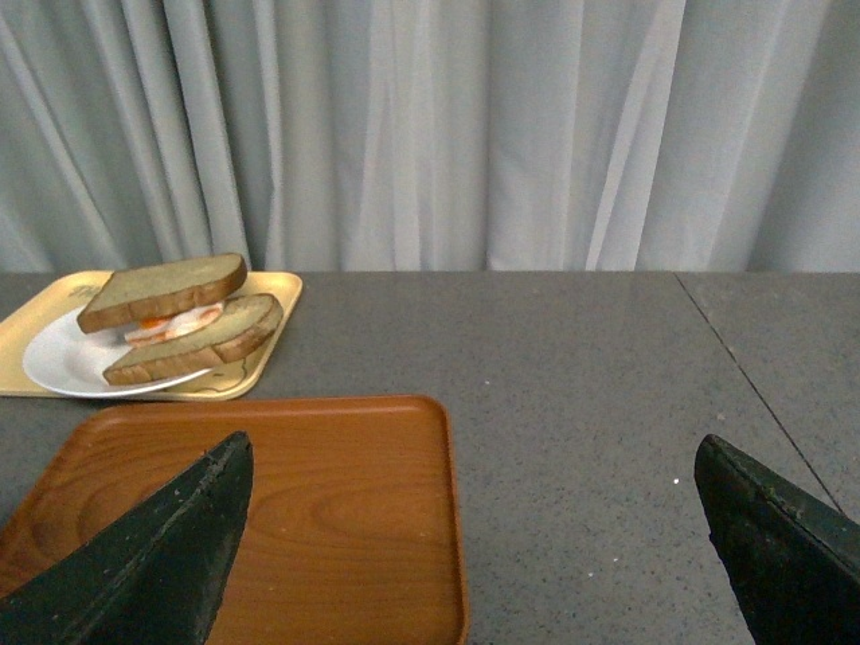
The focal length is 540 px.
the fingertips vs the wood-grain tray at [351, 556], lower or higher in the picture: Higher.
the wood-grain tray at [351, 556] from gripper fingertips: 29 centimeters.
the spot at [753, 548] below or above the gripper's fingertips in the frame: Below.
